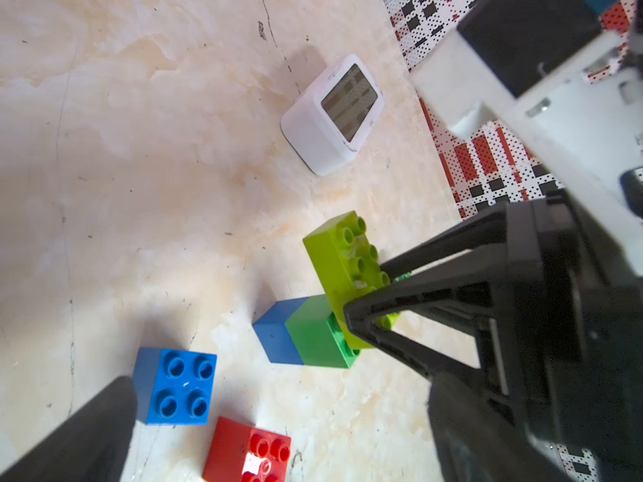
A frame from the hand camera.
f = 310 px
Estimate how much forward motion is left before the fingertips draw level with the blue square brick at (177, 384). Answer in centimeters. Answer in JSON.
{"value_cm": 4}

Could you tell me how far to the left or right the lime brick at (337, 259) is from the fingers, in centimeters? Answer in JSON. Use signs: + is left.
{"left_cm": -3}

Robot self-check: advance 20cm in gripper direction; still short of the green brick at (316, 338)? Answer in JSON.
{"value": false}

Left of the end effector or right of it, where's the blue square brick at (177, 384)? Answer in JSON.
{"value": "left"}

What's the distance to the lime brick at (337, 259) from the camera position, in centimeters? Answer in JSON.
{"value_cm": 16}

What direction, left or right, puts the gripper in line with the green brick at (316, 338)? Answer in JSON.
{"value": "right"}

